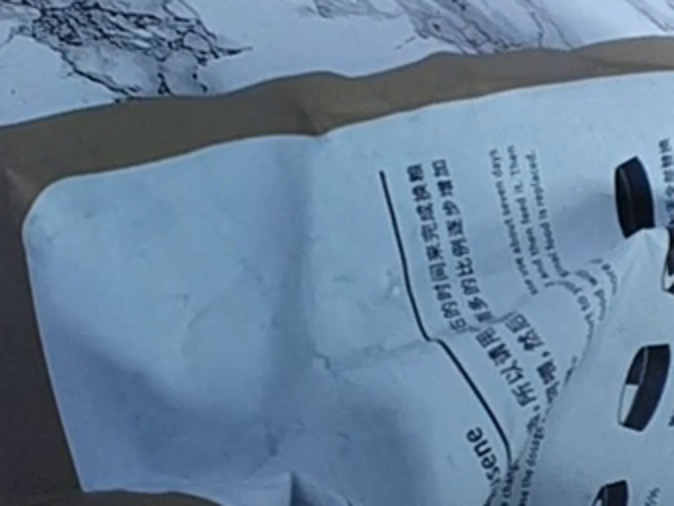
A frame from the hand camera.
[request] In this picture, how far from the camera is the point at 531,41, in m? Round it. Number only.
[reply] 0.32
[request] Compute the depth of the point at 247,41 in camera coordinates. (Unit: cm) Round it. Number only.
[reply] 28
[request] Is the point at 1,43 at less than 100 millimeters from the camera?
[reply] No
